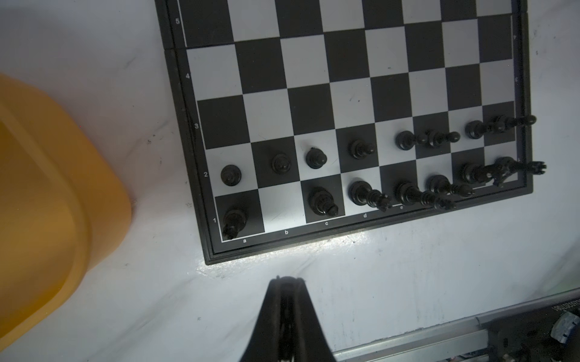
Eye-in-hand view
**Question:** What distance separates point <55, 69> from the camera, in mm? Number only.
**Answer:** 161

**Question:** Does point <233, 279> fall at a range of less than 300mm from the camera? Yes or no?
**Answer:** Yes

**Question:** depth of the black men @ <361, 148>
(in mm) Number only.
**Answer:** 166

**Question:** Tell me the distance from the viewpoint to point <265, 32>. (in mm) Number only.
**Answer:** 159

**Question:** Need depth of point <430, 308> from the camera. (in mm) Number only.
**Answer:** 223

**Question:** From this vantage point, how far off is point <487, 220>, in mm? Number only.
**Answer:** 223

